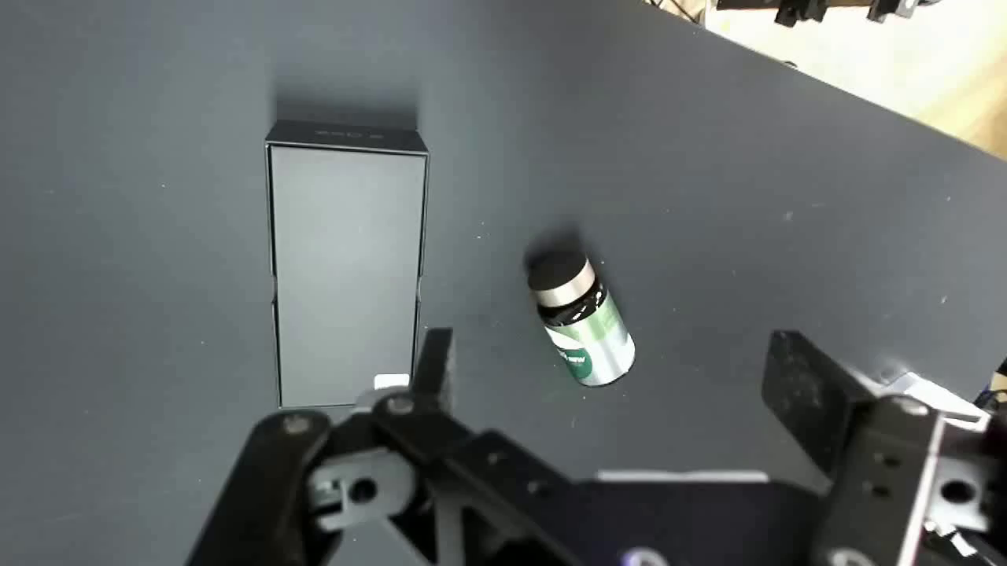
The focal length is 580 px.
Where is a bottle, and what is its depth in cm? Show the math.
Location: (585, 328)
Edges: (549, 254), (612, 381)
Size in pixels = sqrt((612 - 549)^2 + (381 - 254)^2) = 142 px
Physical size ≈ 12.8 cm
Distance = focal length * physical size / size in pixels = 580 * 12.8 / 142 = 52.3 cm
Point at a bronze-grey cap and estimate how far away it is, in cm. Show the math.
Location: (561, 273)
Edges: (532, 292), (589, 263)
Size in pixels = sqrt((589 - 532)^2 + (292 - 263)^2) = 64 px
Physical size ≈ 5.3 cm
Distance = focal length * physical size / size in pixels = 580 * 5.3 / 64 = 48.0 cm
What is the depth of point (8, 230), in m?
0.407
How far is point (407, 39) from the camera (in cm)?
41.7
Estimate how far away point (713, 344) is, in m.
0.615
